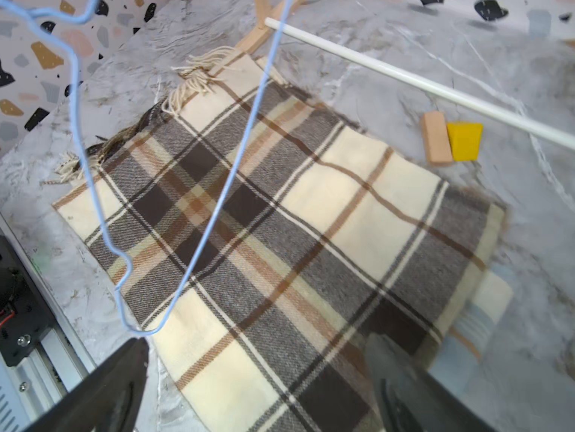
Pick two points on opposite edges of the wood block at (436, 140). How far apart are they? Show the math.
True span ≈ 7.5 cm
Edges: (430, 111), (441, 165)
Span in the image = √((441 − 430)² + (165 − 111)²) = 55 px
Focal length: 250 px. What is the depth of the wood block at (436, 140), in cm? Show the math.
Depth = focal length × true span ÷ span in the image = 250 × 7.5 ÷ 55 = 34.1 cm
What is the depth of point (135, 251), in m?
0.33
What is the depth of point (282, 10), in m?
0.48
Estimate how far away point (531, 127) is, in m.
0.30
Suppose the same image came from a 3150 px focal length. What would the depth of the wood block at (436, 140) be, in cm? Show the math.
Depth = focal length × true span ÷ span in the image = 3150 × 7.5 ÷ 55 = 429.5 cm
